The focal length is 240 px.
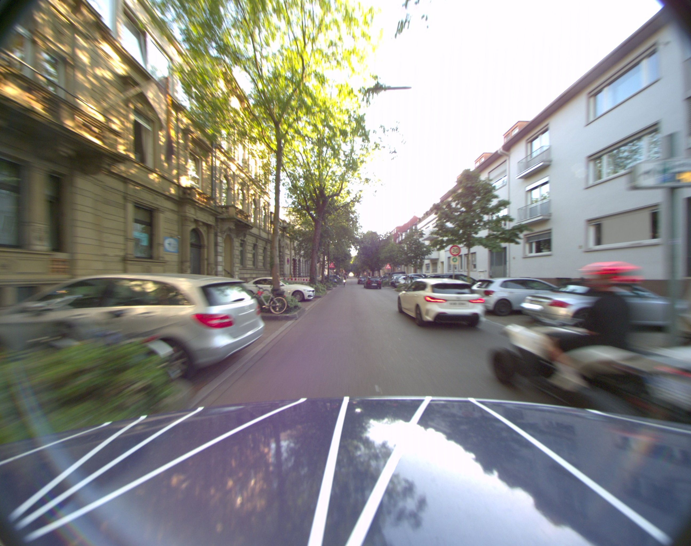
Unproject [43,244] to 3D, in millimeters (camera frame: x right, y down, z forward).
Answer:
(-8320, -849, 6651)

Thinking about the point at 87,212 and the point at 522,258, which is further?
the point at 522,258

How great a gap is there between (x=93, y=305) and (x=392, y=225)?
4481 cm

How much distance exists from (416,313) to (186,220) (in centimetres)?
1173

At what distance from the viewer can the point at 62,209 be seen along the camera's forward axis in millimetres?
7175

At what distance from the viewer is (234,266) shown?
17.2 m

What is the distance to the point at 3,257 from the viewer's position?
5800 mm

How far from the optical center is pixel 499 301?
8.91m

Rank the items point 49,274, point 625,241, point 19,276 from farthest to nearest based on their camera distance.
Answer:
point 625,241 → point 49,274 → point 19,276

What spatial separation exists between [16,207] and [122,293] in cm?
700

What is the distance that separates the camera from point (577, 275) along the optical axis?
12.1 metres

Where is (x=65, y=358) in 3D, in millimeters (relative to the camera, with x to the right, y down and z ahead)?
(-3014, 887, 2598)

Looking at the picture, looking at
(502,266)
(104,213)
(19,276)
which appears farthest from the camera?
(502,266)

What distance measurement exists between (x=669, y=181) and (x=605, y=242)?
876 cm

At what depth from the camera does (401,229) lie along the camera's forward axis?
215ft

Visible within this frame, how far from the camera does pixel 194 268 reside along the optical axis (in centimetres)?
1364

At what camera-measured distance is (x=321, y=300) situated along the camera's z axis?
15.7 metres

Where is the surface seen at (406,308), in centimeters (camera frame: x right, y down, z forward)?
(213, 115, 865)

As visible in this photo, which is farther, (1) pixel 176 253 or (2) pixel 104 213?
(1) pixel 176 253

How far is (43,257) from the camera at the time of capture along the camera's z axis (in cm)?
655

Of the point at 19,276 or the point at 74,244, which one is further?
the point at 74,244

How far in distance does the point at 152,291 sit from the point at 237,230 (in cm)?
1515

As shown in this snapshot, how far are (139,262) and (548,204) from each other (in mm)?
20732
